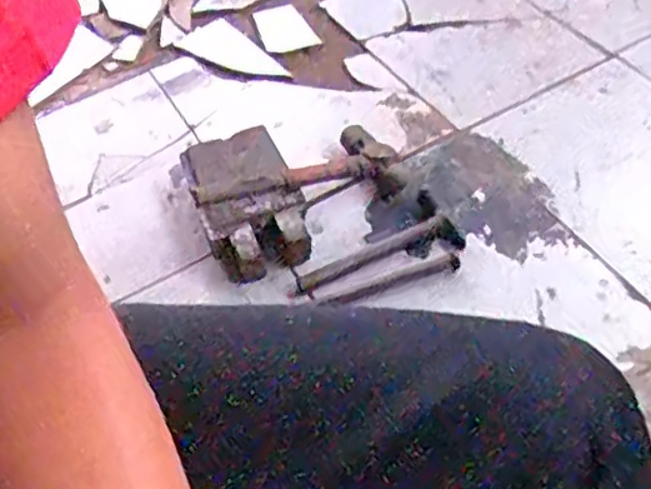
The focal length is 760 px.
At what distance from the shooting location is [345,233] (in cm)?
93.2

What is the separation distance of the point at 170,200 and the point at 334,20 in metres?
0.434

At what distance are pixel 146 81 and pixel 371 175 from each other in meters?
0.413

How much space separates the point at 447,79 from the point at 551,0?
0.715ft

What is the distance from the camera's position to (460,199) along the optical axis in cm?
94.0

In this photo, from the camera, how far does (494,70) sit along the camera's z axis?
1056mm

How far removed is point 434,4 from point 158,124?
18.28 inches

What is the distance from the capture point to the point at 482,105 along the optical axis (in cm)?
101.3

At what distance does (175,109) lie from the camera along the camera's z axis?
1.106m

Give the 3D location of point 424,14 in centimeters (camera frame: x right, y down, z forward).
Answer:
(15.3, -35.7, 118.0)

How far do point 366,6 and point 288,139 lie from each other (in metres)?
0.324

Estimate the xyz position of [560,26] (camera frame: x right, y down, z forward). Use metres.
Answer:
(0.325, -0.300, 1.046)

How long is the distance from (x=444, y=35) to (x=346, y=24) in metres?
0.175

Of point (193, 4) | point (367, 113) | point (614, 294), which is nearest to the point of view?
point (614, 294)

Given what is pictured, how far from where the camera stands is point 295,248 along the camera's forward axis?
0.886 meters

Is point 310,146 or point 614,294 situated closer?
point 614,294

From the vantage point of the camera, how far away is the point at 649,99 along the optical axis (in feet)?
3.560

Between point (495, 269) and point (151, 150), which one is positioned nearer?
point (495, 269)

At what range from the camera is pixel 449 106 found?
1.026 meters

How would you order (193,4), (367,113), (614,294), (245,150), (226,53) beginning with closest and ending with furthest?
(614,294)
(245,150)
(367,113)
(226,53)
(193,4)

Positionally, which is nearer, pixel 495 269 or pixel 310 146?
pixel 495 269

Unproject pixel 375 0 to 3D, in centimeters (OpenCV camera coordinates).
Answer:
(8.1, -39.4, 122.9)

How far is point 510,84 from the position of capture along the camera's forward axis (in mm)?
1022
